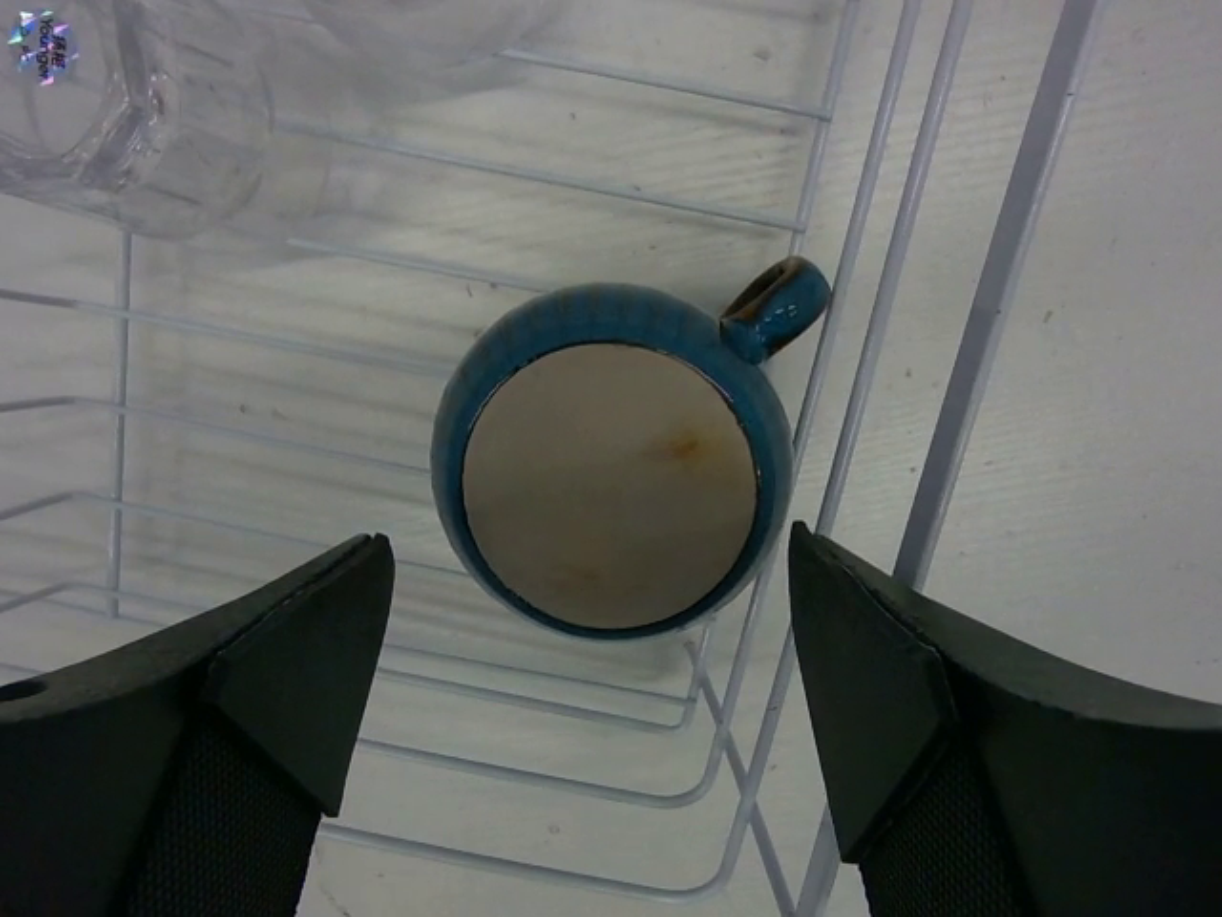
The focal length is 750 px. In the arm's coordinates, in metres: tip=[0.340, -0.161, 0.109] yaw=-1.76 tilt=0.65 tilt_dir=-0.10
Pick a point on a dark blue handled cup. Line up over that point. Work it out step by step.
Dark blue handled cup: pixel (613, 449)
Spot straight below the gripper: (587, 571)
Error right in the picture ≈ 0.006 m
Error up in the picture ≈ 0.027 m
Picture right, in the arm's axes = (cos(yaw), sin(yaw)) = (cos(-1.76), sin(-1.76)) = (-0.188, -0.982)
Picture up, in the arm's axes = (-sin(yaw), cos(yaw)) = (0.982, -0.188)
Move = error right · picture right + error up · picture up = 0.006 · (-0.188, -0.982) + 0.027 · (0.982, -0.188) = (0.025, -0.011) m
Goal = tip + move = (0.340, -0.161) + (0.025, -0.011) = (0.365, -0.172) m
Length of the move = √(0.025² + (-0.011)²) = 0.027 m
Lined up to begin with (within 0.02 m)? 0.027 ≥ 0.02, so no
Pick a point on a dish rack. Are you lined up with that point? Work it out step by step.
Dish rack: pixel (155, 539)
Spot straight below the gripper: (587, 571)
Error right in the picture ≈ -0.160 m
Error up in the picture ≈ -0.024 m (as if seen from straight overhead; perspective puts the point's pixel above the landing spot)
Picture right, in the arm's axes = (cos(yaw), sin(yaw)) = (cos(-1.76), sin(-1.76)) = (-0.188, -0.982)
Picture up, in the arm's axes = (-sin(yaw), cos(yaw)) = (0.982, -0.188)
Move = error right · picture right + error up · picture up = -0.160 · (-0.188, -0.982) + (-0.024) · (0.982, -0.188) = (0.007, 0.162) m
Goal = tip + move = (0.340, -0.161) + (0.007, 0.162) = (0.347, 0.001) m
Length of the move = √(0.007² + 0.162²) = 0.162 m
Lined up (within 0.02 m)? 0.162 ≥ 0.02, so no
